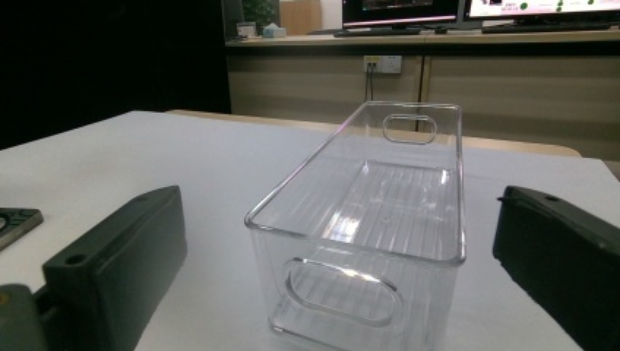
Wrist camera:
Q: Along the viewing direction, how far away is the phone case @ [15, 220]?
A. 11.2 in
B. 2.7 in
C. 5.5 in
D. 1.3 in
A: A
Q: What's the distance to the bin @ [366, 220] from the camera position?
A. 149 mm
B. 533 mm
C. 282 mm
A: C
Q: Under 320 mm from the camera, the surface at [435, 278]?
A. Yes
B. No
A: A
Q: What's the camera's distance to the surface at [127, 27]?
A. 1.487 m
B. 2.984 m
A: A
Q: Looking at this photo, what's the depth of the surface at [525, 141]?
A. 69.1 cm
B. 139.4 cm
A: B
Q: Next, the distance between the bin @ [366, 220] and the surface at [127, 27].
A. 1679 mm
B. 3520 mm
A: A
